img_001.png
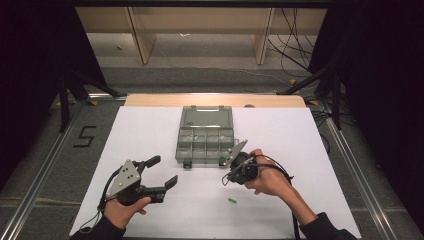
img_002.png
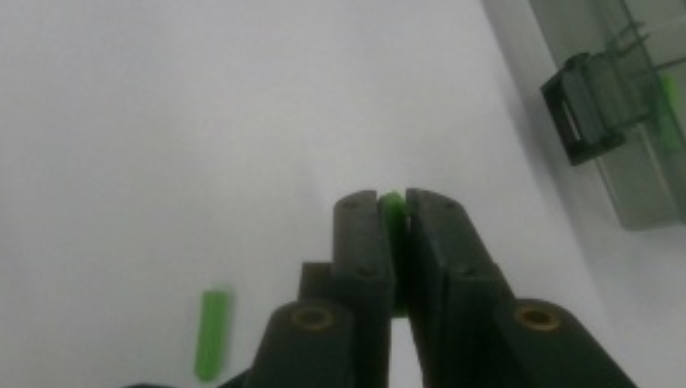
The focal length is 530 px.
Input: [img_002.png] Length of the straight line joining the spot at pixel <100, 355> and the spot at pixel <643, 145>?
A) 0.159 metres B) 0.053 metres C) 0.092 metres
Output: A)
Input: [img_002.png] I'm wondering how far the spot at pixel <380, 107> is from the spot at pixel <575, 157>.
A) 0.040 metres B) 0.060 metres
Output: B)
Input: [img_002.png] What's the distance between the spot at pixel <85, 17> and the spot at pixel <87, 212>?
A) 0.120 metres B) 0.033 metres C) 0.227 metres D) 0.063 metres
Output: D)
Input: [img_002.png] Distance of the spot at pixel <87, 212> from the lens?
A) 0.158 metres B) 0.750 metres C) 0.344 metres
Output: A)
